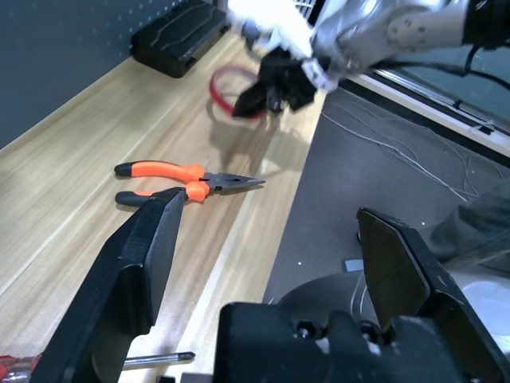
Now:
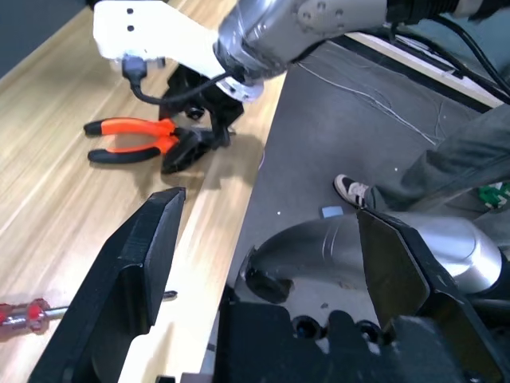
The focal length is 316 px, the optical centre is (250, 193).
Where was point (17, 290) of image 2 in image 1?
[25, 340]
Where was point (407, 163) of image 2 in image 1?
[436, 218]
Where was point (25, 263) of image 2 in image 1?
[37, 309]
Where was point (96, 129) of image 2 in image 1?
[126, 171]
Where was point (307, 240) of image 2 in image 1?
[336, 298]
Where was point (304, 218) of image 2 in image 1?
[326, 270]
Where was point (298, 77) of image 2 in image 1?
[323, 128]
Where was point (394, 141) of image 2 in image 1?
[420, 194]
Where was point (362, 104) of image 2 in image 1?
[387, 155]
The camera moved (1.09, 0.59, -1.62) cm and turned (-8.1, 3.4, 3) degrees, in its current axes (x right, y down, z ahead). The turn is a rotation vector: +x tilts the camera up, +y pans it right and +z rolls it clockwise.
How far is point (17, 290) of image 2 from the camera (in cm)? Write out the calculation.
In image 1: (25, 340)
Lens distortion: small
Corrected for the turn = (25, 340) rotated by (8.1, -3.4, -3) degrees = (16, 305)
Shift in y = 305 - 290 = 15 px
Pixels from centre = 305 - 193 = 112 px
Depth = (focal length * move down - pixels from centre * move ahead) / shift = (316 * 0.59 - 112 * (-1.62)) / 15 = (186.44 - (-181.44)) / 15 = 367.88 / 15 = 24.5 cm
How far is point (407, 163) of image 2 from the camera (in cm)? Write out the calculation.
In image 1: (436, 218)
Lens distortion: small
Corrected for the turn = (436, 218) rotated by (8.1, -3.4, -3) degrees = (412, 164)
Shift in x = 412 - 407 = 5 px, too small to triangulate
Depth: about 149.5 cm
